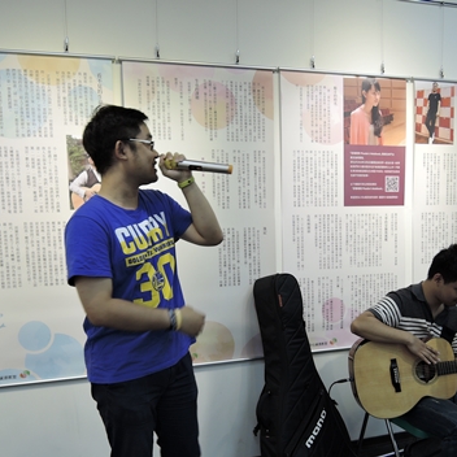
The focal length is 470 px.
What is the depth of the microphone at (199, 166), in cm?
155.2
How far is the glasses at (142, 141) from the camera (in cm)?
153.0
